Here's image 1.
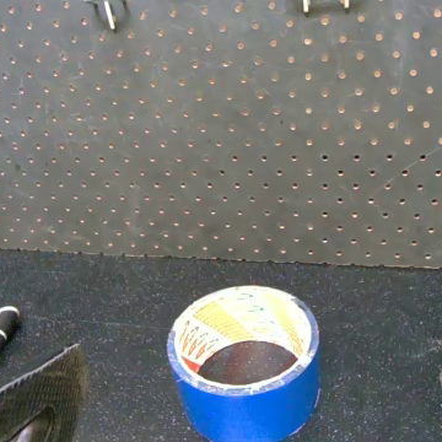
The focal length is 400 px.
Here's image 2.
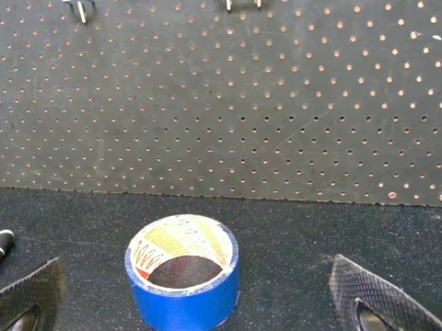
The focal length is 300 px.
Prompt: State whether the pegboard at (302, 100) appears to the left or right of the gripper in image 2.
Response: Right

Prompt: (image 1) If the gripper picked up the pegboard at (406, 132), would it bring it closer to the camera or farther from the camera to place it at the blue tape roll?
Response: Closer

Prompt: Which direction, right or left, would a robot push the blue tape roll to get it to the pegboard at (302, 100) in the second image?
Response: Right

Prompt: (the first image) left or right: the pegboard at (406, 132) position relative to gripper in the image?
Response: Right

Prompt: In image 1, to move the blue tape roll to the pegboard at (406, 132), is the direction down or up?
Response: Up

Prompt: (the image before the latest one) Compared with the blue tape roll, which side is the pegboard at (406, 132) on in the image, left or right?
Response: Right

